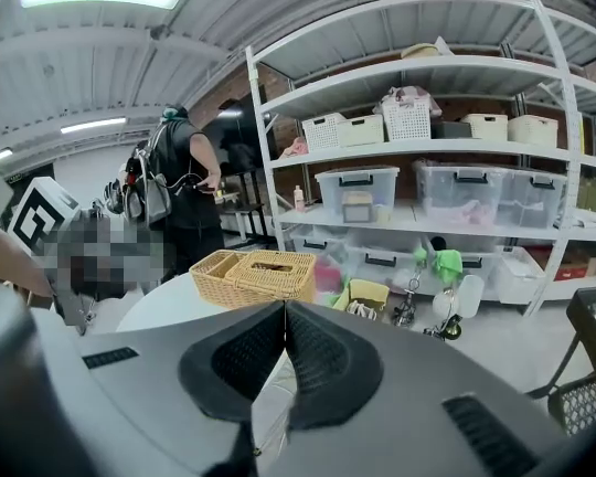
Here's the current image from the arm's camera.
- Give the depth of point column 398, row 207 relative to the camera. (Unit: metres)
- About 1.074 m.
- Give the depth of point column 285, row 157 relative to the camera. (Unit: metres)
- About 1.129 m.
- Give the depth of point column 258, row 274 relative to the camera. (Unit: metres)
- About 0.338 m.
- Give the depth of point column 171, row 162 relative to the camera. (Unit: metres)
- About 0.692 m.
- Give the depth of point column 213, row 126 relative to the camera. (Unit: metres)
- About 1.491 m.
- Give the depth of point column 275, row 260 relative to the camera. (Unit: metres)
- About 0.384 m.
